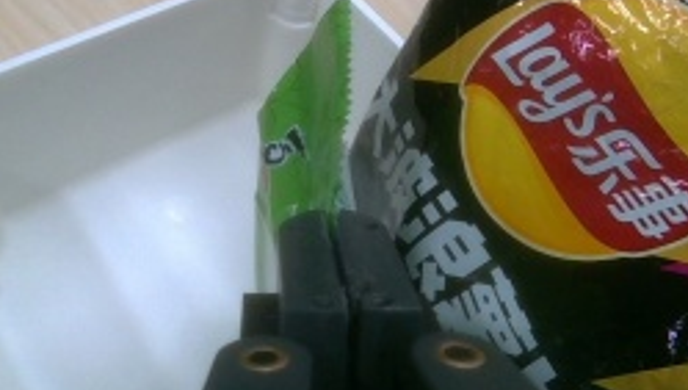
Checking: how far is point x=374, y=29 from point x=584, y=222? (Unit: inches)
5.8 inches

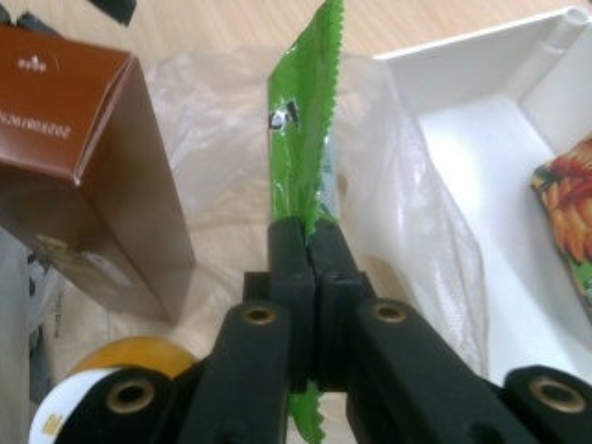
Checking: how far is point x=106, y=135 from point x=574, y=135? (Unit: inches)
14.6 inches

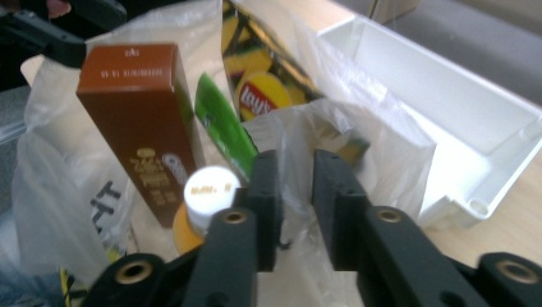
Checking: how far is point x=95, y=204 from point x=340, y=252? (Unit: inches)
12.2 inches

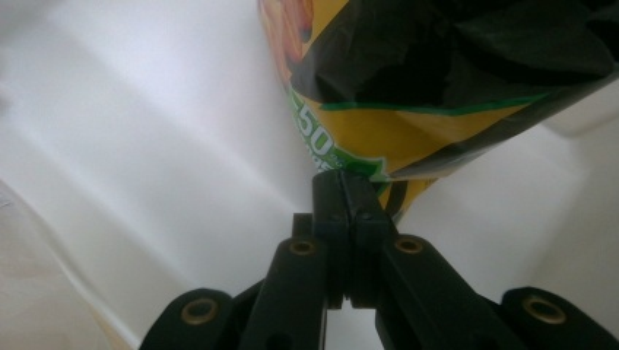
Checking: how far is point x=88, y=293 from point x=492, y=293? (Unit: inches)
7.1 inches

